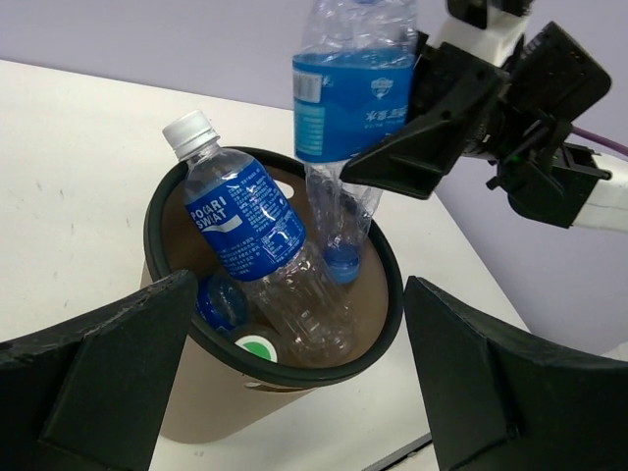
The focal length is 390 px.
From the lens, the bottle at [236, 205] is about 249 mm away.
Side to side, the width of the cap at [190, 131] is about 29 mm.
